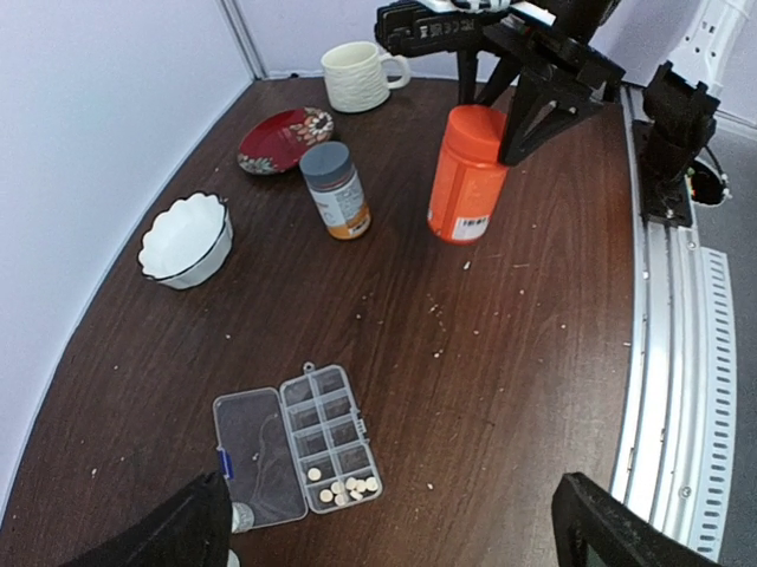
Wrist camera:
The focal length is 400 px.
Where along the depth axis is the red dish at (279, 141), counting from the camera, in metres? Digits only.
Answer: 0.572
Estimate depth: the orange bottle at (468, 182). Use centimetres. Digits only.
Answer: 28.5
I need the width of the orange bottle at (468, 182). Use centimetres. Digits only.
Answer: 5.2
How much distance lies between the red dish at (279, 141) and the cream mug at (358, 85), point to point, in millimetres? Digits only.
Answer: 149
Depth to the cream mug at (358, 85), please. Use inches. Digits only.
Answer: 21.3
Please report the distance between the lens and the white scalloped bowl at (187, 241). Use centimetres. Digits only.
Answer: 48.8
